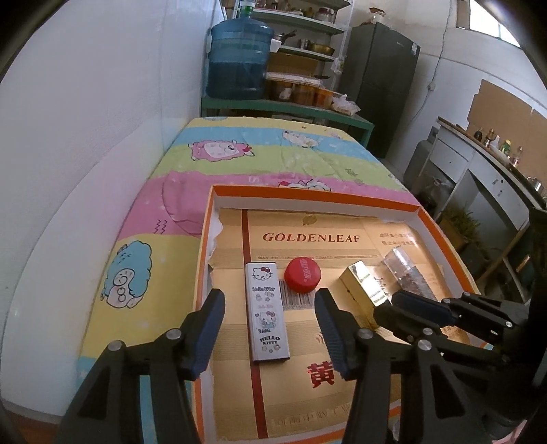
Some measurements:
Prompt: Can you tell whether the silver Hello Kitty box is broader than 0.58 in?
(A) No
(B) Yes
Response: B

Prompt: Looking at the red bottle cap, how wide is it?
(A) 4.9 in
(B) 1.1 in
(C) 2.3 in
Response: B

Prompt: Compute the norm of the vector from the silver Hello Kitty box located at column 265, row 306 to the red bottle cap located at column 303, row 273.
(A) 1.0 in
(B) 1.6 in
(C) 2.8 in
Response: B

